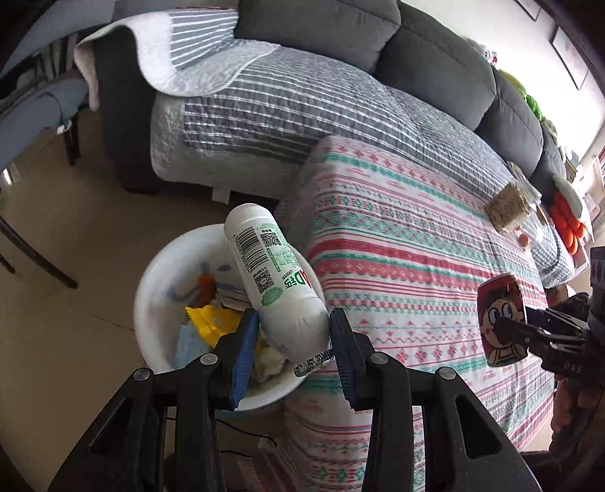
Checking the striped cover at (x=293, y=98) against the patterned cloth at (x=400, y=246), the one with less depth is the patterned cloth.
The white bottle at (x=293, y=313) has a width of 3.1 cm.
